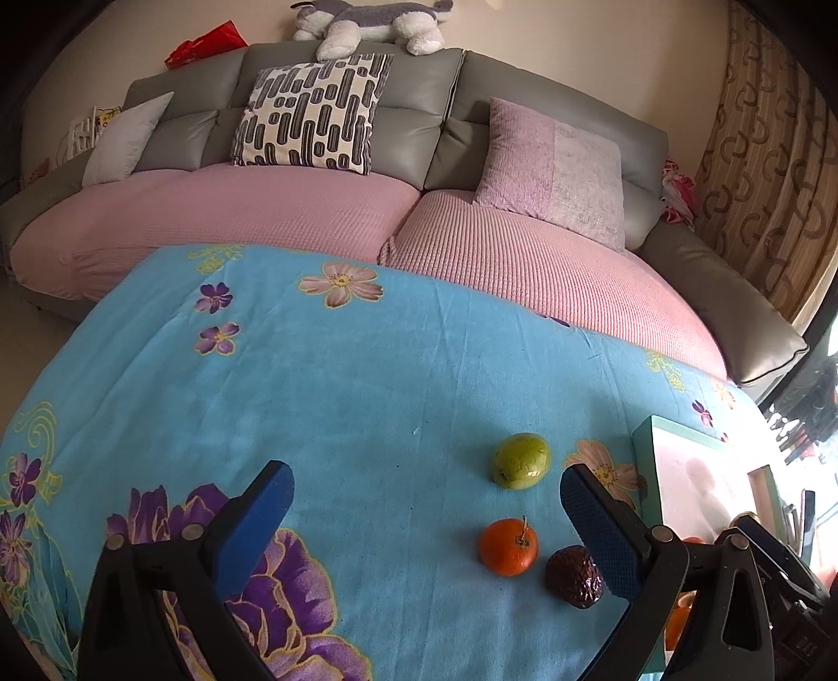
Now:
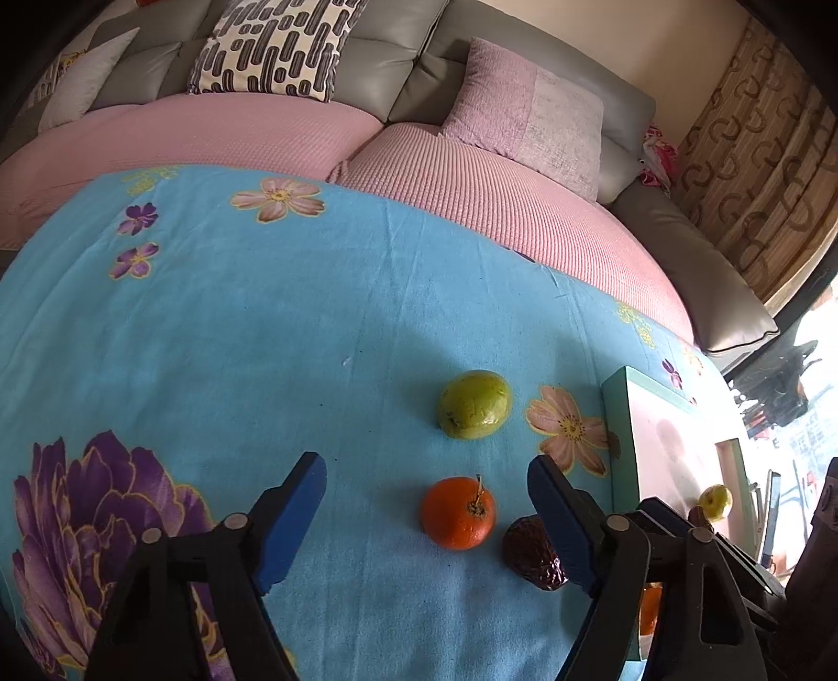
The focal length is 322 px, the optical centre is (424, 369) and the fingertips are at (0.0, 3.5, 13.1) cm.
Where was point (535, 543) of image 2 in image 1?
[571, 568]
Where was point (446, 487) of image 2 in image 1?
[498, 527]
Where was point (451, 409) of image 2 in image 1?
[501, 466]
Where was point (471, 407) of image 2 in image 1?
[517, 464]
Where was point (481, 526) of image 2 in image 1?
[527, 555]
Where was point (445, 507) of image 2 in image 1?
[498, 542]
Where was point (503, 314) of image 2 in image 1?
[543, 380]
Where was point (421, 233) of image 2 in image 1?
[469, 312]
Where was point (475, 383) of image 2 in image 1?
[520, 444]
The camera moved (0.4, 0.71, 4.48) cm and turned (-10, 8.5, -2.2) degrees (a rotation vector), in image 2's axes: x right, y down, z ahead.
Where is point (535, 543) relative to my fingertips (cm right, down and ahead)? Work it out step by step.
Match in image 1: (571, 568)
Lens distortion: too large to triangulate
Estimated depth ≈ 12.9 cm
Right of the camera ≈ 5.2 cm
Down from the camera ≈ 8.1 cm
From the fingertips = (right, down, depth) − fingertips = (5.2, 8.1, 12.9) − (0.0, 3.5, 13.1) = (5.2, 4.6, -0.2) cm
Would the fingertips close on that exact spot? no
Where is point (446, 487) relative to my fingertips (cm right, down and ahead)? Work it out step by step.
Match in image 1: (498, 527)
Lens distortion: too large to triangulate
Estimated depth ≈ 13.8 cm
Right of the camera ≈ 1.0 cm
Down from the camera ≈ 5.3 cm
From the fingertips = (right, down, depth) − fingertips = (1.0, 5.3, 13.8) − (0.0, 3.5, 13.1) = (1.0, 1.8, 0.7) cm
Would the fingertips close on that exact spot? no
